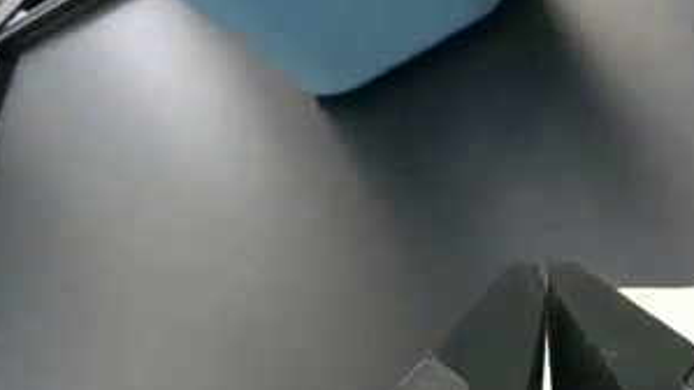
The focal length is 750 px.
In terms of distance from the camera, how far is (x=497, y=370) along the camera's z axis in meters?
0.07

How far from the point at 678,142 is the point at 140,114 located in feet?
1.25

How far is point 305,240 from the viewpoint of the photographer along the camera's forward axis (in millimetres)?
395

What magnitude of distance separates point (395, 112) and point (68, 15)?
43.3 centimetres

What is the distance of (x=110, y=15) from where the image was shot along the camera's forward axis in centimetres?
67.7

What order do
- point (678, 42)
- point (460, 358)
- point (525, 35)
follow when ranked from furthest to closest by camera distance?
point (525, 35) > point (678, 42) > point (460, 358)

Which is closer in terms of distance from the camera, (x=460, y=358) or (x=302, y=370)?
(x=460, y=358)

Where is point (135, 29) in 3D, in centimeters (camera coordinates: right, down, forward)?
(-16.6, -13.4, 63.6)

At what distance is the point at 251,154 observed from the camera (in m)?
0.46

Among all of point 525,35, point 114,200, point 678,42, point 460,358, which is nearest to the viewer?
point 460,358

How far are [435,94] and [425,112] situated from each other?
0.040 ft

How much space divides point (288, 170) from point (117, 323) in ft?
0.41

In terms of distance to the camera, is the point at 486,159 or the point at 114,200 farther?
the point at 114,200

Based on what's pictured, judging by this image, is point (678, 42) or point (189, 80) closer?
point (678, 42)

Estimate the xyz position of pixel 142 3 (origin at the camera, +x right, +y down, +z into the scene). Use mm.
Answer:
(-166, -160, 653)

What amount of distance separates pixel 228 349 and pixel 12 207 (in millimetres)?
272

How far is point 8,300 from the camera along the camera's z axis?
516 millimetres

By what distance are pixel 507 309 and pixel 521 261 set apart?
235mm

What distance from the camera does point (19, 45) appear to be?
29.15 inches

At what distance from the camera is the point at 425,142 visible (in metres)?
0.38

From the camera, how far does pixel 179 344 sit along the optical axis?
406 millimetres

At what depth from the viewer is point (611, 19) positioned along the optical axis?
14.02 inches

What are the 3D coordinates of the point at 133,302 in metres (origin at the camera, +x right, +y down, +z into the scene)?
(-0.115, 0.059, 0.444)
